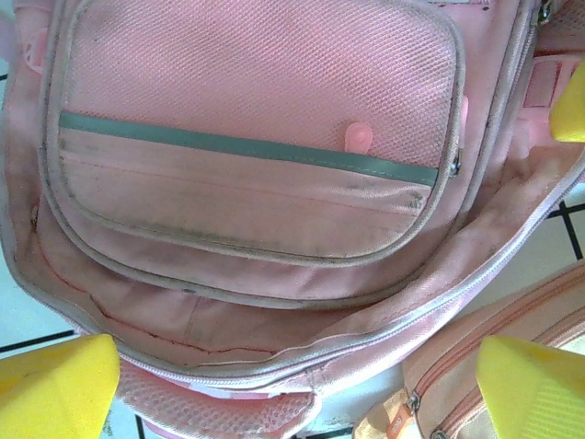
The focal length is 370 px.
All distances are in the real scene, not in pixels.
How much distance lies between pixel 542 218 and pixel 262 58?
0.162 meters

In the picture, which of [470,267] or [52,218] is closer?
[470,267]

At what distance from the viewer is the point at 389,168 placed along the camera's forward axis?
175mm

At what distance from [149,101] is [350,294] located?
0.153m

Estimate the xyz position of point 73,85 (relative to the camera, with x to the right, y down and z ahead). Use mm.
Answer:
(-129, -79, 211)

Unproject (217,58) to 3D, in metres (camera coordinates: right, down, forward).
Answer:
(-0.041, -0.089, 0.200)

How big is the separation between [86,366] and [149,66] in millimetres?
176

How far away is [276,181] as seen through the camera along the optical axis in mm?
183

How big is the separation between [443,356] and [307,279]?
9.2cm

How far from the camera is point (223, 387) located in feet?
0.552

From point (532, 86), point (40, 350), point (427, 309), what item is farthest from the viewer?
point (532, 86)

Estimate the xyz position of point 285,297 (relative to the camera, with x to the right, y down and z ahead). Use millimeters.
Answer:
(-3, 39, 183)

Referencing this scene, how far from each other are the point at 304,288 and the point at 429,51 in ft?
0.437

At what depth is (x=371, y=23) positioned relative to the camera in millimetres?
184

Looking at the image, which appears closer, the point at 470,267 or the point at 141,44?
the point at 470,267

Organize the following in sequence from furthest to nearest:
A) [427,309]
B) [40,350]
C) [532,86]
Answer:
1. [532,86]
2. [427,309]
3. [40,350]

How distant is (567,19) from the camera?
0.622 feet

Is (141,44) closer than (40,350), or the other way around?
(40,350)

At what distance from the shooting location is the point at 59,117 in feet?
0.689

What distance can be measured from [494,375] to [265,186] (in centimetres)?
12.7

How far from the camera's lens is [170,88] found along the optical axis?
0.665 feet

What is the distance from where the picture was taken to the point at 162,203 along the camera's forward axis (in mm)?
196

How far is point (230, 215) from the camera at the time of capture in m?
0.187
